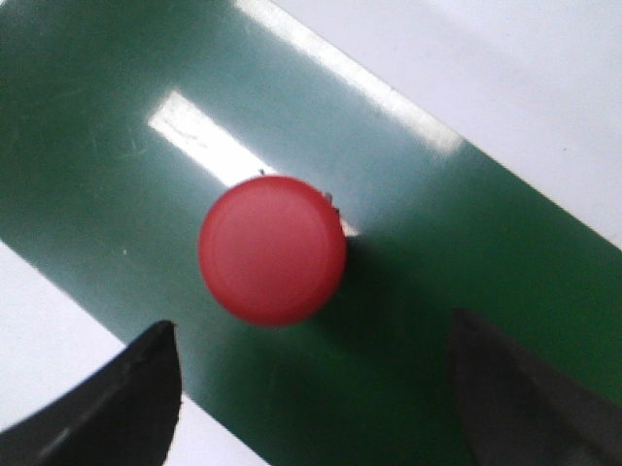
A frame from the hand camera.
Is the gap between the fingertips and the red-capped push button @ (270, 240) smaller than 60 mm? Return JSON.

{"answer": true}

